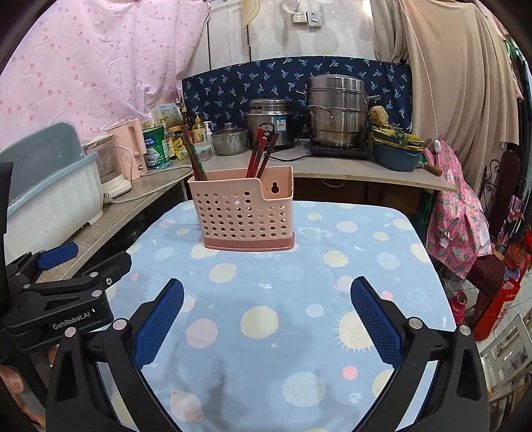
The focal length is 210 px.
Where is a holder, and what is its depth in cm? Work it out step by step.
Pixel: (244, 215)
Opposite edges: (196, 212), (292, 207)
Size in pixels = √((292 - 196)² + (212 - 207)²) = 96 px
Real size ≈ 18.2 cm
Distance from the camera = focal length · real size / size in pixels = 210 · 18.2 / 96 = 39.8 cm
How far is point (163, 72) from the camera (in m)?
0.859
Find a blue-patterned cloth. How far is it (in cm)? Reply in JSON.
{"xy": [220, 93], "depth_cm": 110.5}
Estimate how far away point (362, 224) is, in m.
0.446
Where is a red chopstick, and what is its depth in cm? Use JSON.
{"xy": [259, 131], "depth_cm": 28.5}
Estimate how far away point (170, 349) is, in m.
0.224
